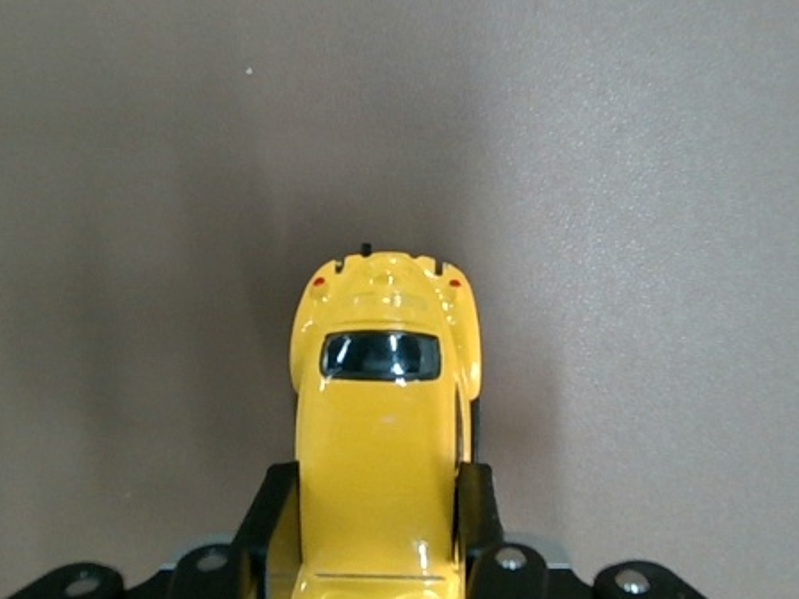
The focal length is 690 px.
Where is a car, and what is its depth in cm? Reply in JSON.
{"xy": [386, 368], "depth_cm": 14.8}
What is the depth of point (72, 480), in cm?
18.5
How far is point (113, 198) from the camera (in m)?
0.178
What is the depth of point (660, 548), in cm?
17.8
